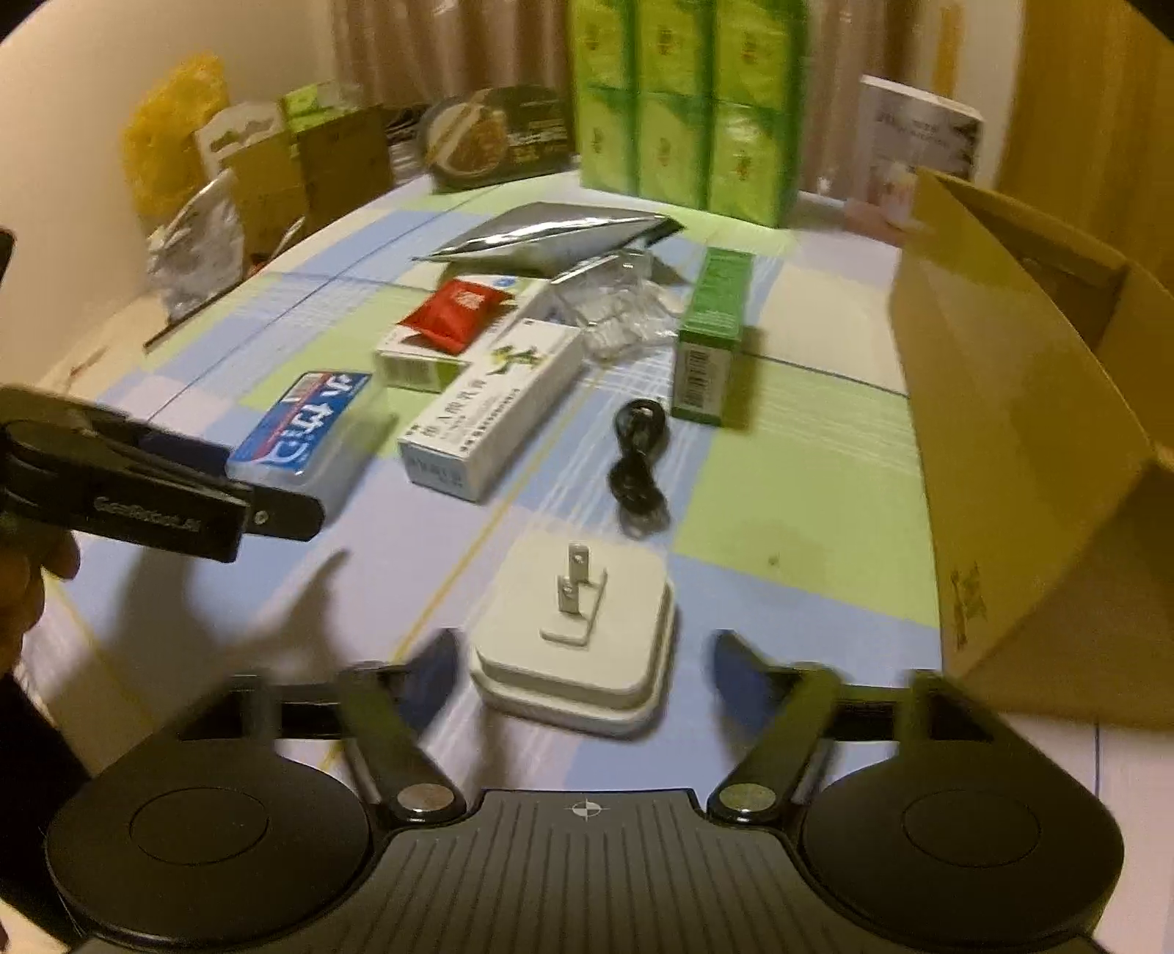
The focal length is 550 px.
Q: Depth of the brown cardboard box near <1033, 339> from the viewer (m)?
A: Looks like 0.140 m.
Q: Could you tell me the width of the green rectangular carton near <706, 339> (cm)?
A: Looks like 2.9 cm.
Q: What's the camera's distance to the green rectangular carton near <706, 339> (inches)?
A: Estimated at 9.7 in.
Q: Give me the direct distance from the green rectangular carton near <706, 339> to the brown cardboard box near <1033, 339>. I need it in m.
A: Looks like 0.148 m.
